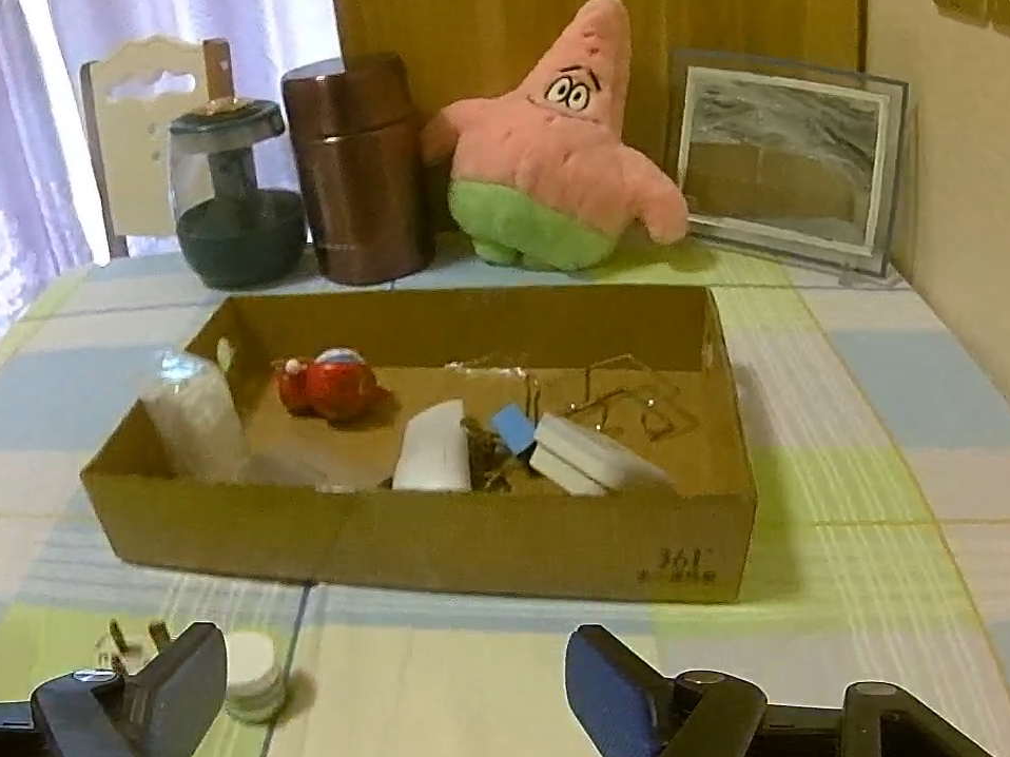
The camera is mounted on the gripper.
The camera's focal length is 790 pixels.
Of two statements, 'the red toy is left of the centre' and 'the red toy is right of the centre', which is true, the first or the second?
The first.
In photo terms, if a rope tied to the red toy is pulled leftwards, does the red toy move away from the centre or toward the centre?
Away from the centre.
